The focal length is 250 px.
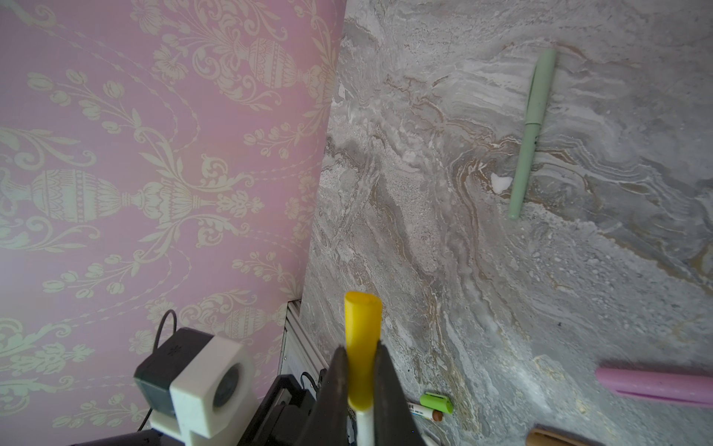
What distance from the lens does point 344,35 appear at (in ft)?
1.612

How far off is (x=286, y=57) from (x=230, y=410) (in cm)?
56.6

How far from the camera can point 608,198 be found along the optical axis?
0.189m

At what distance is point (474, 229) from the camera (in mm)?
272

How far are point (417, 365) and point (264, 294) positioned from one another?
0.440 meters

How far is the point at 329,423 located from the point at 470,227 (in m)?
0.254

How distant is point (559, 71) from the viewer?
8.49 inches

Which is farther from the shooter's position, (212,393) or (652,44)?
(652,44)

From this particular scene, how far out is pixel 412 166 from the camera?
0.345m

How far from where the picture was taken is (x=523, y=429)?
229 mm

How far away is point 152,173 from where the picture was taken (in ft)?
1.453

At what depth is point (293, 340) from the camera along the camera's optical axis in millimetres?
639

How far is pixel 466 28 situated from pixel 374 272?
321 mm

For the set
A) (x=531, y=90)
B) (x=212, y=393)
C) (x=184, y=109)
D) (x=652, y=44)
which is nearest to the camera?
(x=212, y=393)

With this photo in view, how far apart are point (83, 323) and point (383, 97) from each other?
2.099 feet

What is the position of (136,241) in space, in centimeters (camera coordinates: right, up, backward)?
(-40.6, -4.1, -45.6)

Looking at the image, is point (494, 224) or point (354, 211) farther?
point (354, 211)

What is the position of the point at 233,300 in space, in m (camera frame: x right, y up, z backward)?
(-0.296, -0.183, -0.590)

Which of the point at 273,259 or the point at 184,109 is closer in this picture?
the point at 184,109

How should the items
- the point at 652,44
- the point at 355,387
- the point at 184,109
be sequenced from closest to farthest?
the point at 355,387 < the point at 652,44 < the point at 184,109

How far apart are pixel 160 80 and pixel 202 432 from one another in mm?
500

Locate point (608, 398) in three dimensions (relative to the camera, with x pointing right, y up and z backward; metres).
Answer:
(0.186, -0.127, -0.186)

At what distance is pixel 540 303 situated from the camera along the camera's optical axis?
22.2cm
